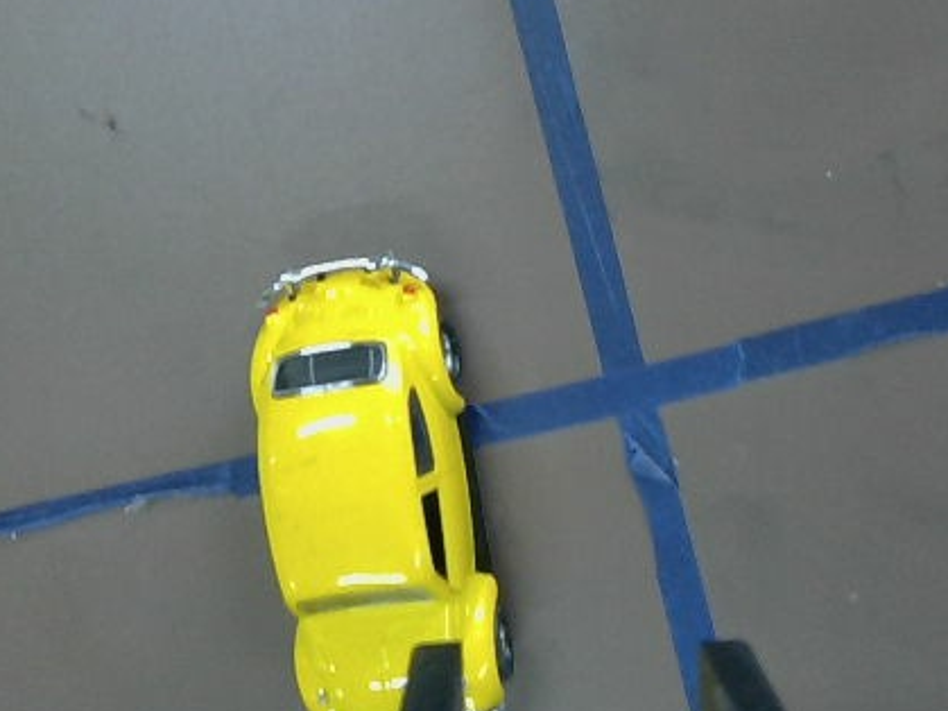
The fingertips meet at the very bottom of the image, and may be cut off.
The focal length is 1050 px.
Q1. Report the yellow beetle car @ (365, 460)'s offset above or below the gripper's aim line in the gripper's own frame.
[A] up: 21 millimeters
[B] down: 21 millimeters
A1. [A] up: 21 millimeters

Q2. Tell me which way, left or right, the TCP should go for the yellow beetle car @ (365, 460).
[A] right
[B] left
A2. [B] left

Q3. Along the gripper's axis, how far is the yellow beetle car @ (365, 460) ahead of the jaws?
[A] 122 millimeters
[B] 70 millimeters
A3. [B] 70 millimeters

